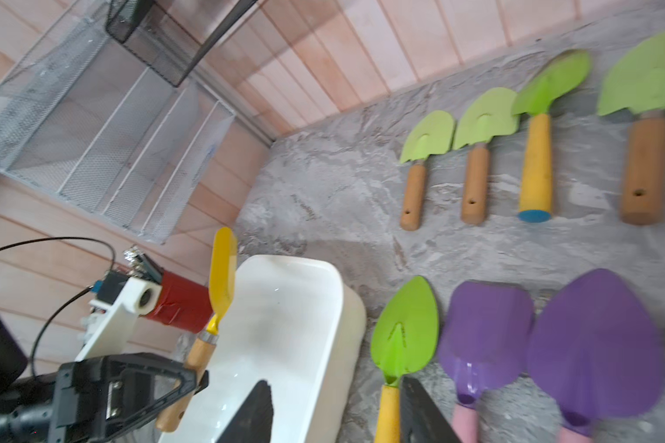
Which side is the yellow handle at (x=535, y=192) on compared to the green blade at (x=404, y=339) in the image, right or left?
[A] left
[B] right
B
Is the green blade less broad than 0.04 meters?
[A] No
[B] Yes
A
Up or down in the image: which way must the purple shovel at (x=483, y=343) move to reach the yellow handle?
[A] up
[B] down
A
